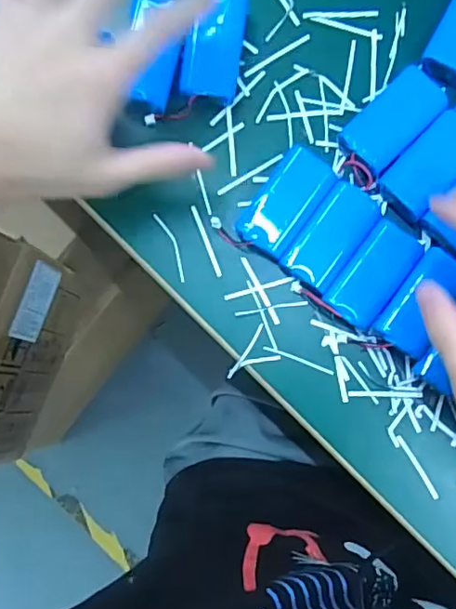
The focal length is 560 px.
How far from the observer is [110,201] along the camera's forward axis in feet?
1.291

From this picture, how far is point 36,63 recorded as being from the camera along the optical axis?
0.322m

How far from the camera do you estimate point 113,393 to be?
1.072 meters

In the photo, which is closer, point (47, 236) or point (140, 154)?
point (140, 154)

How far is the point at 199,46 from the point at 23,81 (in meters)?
0.125

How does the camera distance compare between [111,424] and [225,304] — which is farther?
[111,424]

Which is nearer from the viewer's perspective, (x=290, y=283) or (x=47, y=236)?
(x=290, y=283)

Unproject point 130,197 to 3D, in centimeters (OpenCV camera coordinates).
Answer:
(-6.4, -6.8, 39.5)

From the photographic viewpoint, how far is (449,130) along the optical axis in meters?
0.370

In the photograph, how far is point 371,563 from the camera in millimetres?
409

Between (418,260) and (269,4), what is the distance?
0.653 ft

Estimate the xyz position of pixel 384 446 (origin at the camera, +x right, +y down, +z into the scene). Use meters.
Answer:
(0.106, 0.097, 0.361)

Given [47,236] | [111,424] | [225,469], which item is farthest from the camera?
[111,424]

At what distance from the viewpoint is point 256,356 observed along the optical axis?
0.377 meters

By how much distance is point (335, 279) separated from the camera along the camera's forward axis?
1.208 feet

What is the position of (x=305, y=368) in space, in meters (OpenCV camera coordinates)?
(0.053, 0.045, 0.376)

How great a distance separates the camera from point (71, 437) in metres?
1.092

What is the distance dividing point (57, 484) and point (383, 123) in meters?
0.958

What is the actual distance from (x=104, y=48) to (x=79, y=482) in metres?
0.925

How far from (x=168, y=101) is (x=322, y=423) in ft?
0.779

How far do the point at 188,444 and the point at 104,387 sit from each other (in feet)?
1.643

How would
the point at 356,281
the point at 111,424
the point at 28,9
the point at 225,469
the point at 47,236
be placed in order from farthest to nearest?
the point at 111,424, the point at 47,236, the point at 225,469, the point at 356,281, the point at 28,9

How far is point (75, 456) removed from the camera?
3.580 ft
